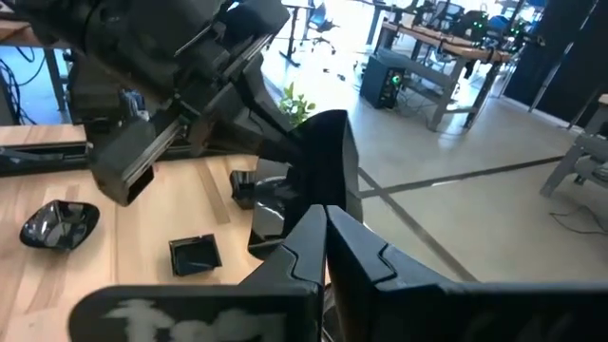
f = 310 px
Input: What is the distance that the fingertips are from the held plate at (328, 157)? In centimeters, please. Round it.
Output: 10 cm
